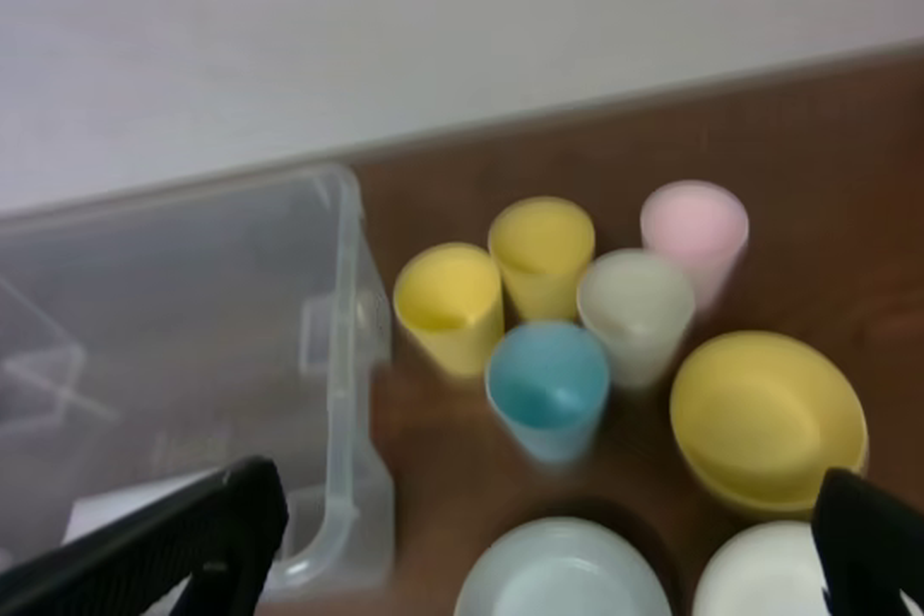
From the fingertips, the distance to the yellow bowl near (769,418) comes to 0.34 m.
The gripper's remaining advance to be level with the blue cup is 0.25 m.
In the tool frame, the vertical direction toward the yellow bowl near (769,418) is down.
